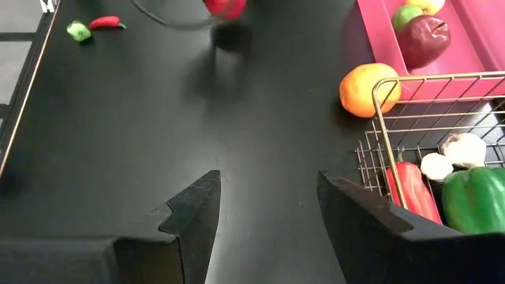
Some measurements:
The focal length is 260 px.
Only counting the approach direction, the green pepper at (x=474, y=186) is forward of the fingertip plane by 14.4 cm.
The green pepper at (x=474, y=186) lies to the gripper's right.
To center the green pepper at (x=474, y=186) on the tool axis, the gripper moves 23.0 cm right and 8.8 cm down.
